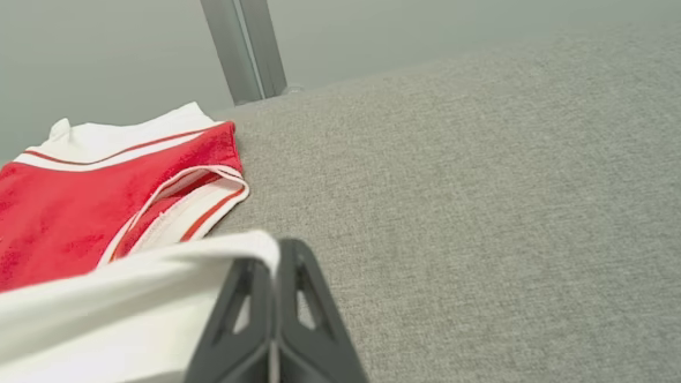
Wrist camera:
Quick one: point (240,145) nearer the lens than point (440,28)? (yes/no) yes
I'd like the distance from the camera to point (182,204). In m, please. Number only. 0.277
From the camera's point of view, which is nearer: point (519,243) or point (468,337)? point (468,337)
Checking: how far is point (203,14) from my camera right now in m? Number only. 0.662
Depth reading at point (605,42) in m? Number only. 0.393
